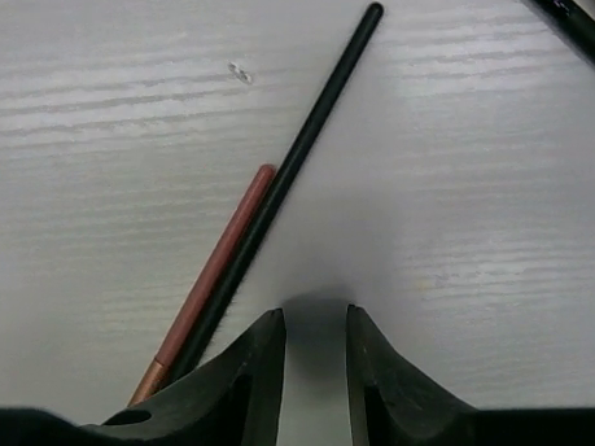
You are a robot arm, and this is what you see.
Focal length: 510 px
Point to the copper pen, then give the depth in inches.
=> (x=211, y=280), 5.9 inches
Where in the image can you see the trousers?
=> No trousers in view.
Which is nearer to the camera, would you say: point (x=384, y=106) or point (x=313, y=428)?
=> point (x=384, y=106)
Locate a black pen with one point.
=> (x=300, y=160)
Point (x=525, y=366) — depth? Report lengths in inches. Number only.
=> 5.9
